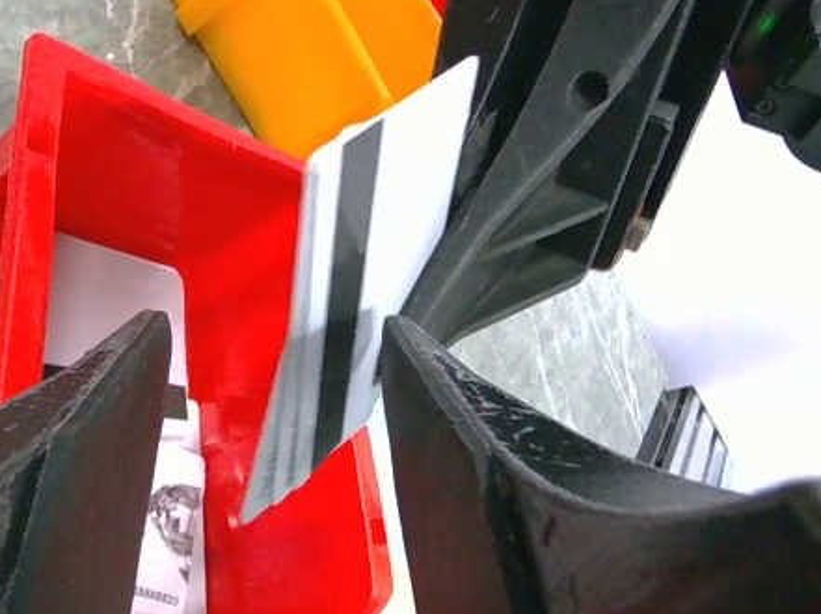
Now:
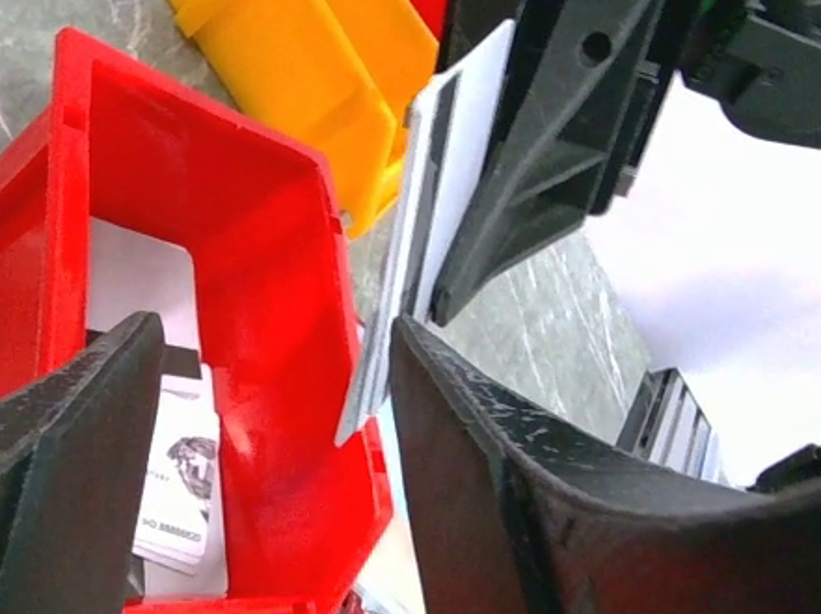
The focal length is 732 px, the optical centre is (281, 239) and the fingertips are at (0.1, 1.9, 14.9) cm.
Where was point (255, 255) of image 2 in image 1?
[252, 281]
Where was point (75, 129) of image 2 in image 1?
[40, 153]
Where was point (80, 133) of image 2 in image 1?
[47, 157]
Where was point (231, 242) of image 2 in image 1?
[226, 265]
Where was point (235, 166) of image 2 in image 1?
[230, 186]
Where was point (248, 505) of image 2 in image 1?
[233, 561]
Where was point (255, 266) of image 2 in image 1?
[251, 294]
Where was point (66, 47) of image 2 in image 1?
[35, 58]
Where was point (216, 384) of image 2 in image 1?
[204, 422]
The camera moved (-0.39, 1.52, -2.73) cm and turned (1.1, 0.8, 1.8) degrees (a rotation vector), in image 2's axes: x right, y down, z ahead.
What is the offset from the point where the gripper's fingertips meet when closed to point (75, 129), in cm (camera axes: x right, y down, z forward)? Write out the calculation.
In image 1: (40, 153)
Lens distortion: small
With the camera's turn undone = (40, 153) rotated by (-1.1, -0.8, -1.8) degrees = (27, 175)
Parallax in x = 27 - 75 = -48 px
Pixels from centre = 27 - 281 = -254 px
Depth = (focal length * move right - pixels from centre * move ahead) / parallax = (732 * (-0.39) - (-254) * (-2.73)) / (-48) = (-285.48 - 693.42) / (-48) = -978.9 / (-48) = 20.4 cm
Right of the camera = (x - centre x) * depth / focal length = (75 - 281) * 20.4 / 732 = -5.7 cm
Down from the camera = (y - centre y) * depth / focal length = (129 - 239) * 20.4 / 732 = -3.1 cm
Offset = (right, down, depth) - fingertips = (-5.7, -3.1, 20.4) - (0.1, 1.9, 14.9) = (-5.8, -5.0, 5.5) cm
Between the fingers? no
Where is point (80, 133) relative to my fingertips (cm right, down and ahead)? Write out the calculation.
In image 1: (47, 157)
Lens distortion: small
With the camera's turn undone = (47, 157) rotated by (-1.1, -0.8, -1.8) degrees = (34, 178)
Parallax in x = 34 - 80 = -46 px
Pixels from centre = 34 - 281 = -247 px
Depth = (focal length * move right - pixels from centre * move ahead) / parallax = (732 * (-0.39) - (-247) * (-2.73)) / (-46) = (-285.48 - 674.31) / (-46) = -959.79 / (-46) = 20.9 cm
Right of the camera = (x - centre x) * depth / focal length = (80 - 281) * 20.9 / 732 = -5.7 cm
Down from the camera = (y - centre y) * depth / focal length = (133 - 239) * 20.9 / 732 = -3.0 cm
Offset = (right, down, depth) - fingertips = (-5.7, -3.0, 20.9) - (0.1, 1.9, 14.9) = (-5.8, -4.9, 6.0) cm
Between the fingers? no
